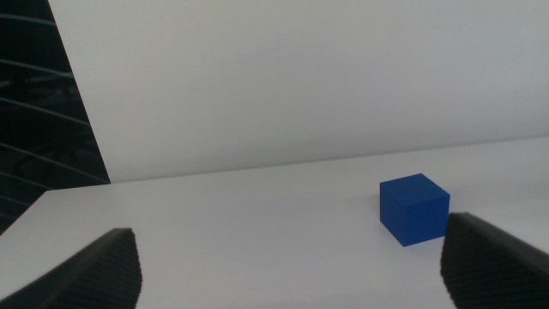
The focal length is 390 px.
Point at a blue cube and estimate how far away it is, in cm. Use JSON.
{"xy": [414, 201], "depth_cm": 38.9}
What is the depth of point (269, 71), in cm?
58.5
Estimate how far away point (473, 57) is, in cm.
59.3
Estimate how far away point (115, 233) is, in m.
0.110
